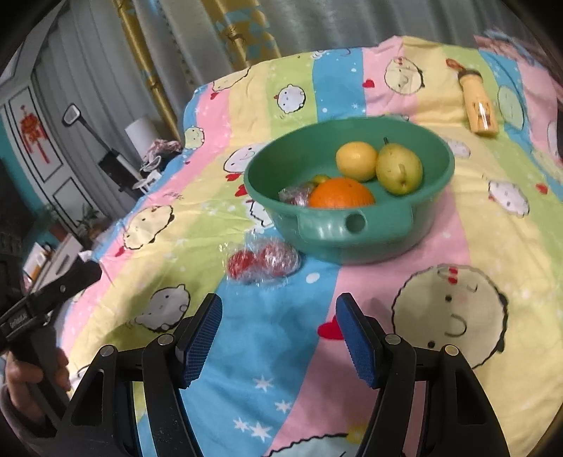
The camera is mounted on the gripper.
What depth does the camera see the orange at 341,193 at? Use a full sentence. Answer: The camera is separated from the orange at 341,193 by 0.179 meters.
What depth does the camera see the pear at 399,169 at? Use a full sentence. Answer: The camera is separated from the pear at 399,169 by 0.192 meters.
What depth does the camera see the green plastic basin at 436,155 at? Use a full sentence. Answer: The camera is separated from the green plastic basin at 436,155 by 0.162 meters.
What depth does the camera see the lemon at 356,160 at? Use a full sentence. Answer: The camera is separated from the lemon at 356,160 by 0.241 meters.
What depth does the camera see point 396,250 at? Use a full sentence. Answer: The camera is separated from point 396,250 by 0.155 meters.
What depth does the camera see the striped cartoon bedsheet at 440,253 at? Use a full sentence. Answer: The camera is separated from the striped cartoon bedsheet at 440,253 by 0.155 meters.
